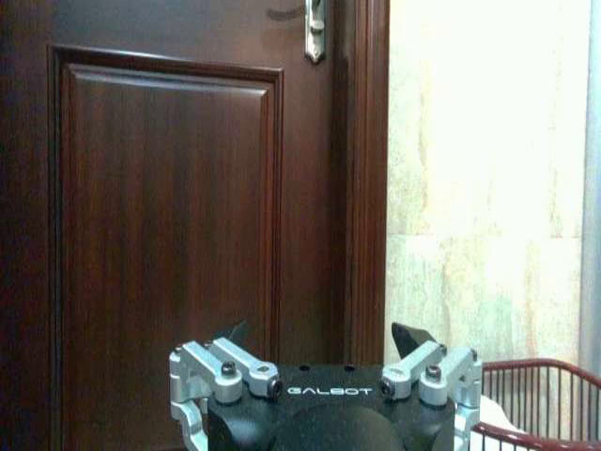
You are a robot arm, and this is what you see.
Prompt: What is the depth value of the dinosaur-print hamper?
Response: Dinosaur-print hamper not found.

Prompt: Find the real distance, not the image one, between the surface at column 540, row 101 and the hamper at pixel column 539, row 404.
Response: 47.5 centimetres.

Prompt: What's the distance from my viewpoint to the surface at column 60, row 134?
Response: 55.8 centimetres.

